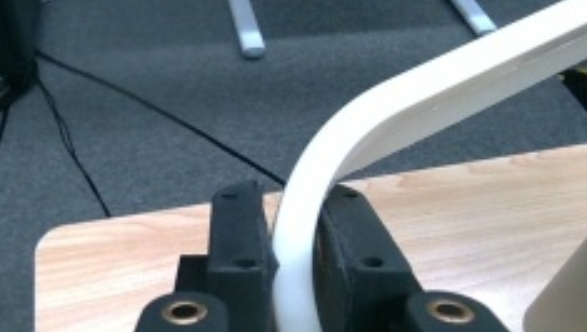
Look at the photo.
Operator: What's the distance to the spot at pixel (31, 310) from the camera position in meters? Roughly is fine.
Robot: 1.0
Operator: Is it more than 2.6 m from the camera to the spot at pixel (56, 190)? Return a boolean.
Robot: False
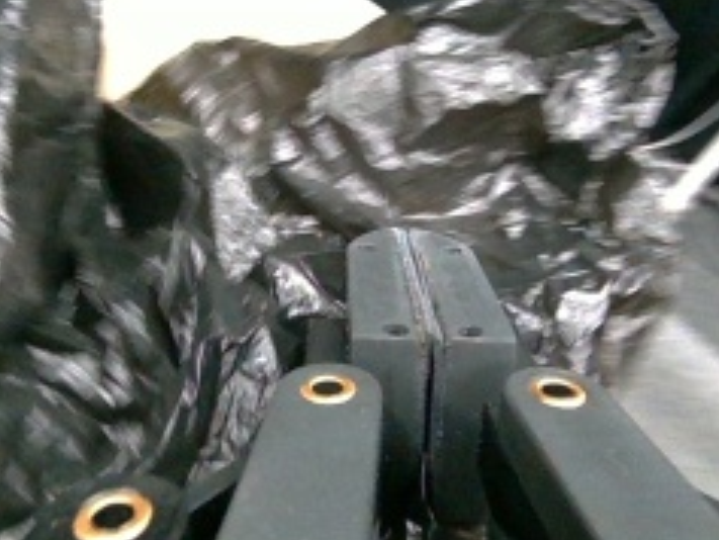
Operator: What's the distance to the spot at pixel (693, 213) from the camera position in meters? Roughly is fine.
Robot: 1.8
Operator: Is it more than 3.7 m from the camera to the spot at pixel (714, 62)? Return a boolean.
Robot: False
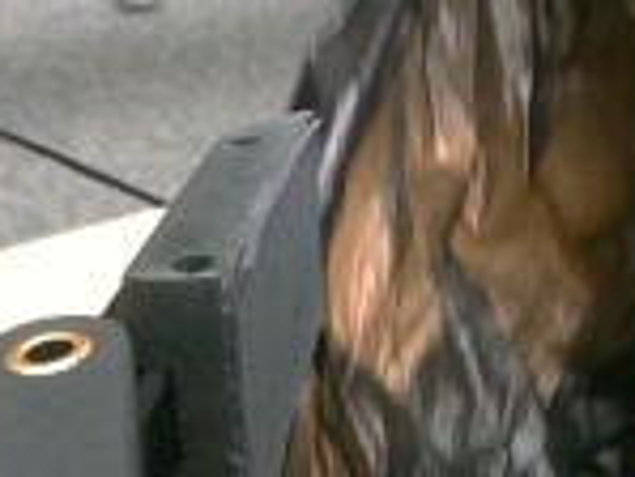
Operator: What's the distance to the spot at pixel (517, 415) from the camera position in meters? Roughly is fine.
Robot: 0.1
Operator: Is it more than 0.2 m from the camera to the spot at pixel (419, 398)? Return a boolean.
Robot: False
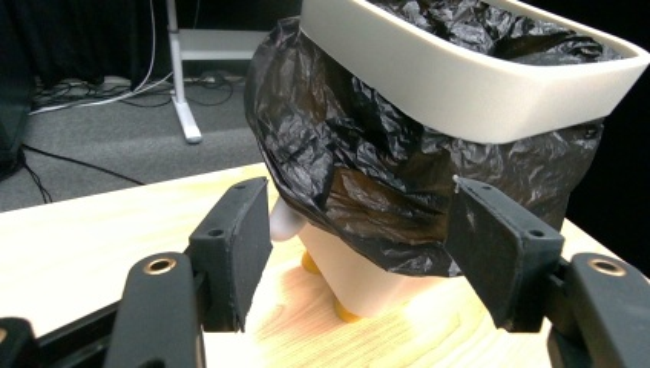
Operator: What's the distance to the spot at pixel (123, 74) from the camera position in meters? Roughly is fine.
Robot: 1.8
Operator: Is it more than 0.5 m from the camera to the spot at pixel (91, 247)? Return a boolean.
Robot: False
